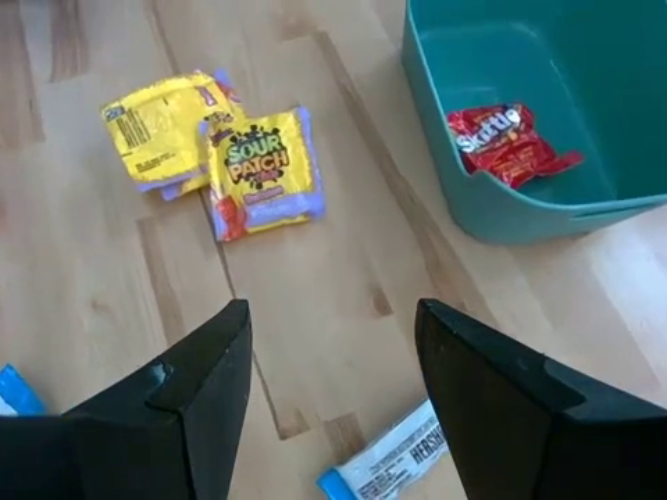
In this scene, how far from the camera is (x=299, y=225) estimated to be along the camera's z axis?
11.46 inches

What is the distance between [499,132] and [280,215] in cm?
15.7

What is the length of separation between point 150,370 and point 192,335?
1.5 cm

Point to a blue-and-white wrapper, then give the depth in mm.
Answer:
(389, 452), 234 mm

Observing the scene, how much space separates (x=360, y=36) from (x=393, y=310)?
21.7 cm

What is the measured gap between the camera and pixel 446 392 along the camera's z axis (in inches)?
3.73

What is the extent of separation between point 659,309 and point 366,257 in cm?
18.7

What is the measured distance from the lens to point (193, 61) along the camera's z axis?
0.330 metres

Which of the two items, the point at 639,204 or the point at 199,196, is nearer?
the point at 639,204

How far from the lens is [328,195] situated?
0.988 ft

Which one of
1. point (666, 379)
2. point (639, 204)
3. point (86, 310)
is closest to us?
point (639, 204)

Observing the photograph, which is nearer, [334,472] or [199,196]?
[334,472]

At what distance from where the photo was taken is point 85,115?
1.000 ft

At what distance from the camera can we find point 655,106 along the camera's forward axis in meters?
0.290

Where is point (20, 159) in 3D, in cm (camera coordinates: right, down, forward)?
(-21.1, -6.1, 28.8)

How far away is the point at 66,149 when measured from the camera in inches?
11.59

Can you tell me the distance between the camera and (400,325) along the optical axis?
274 mm

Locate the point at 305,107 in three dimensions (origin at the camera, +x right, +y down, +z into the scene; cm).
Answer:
(-2.1, -10.2, 32.4)
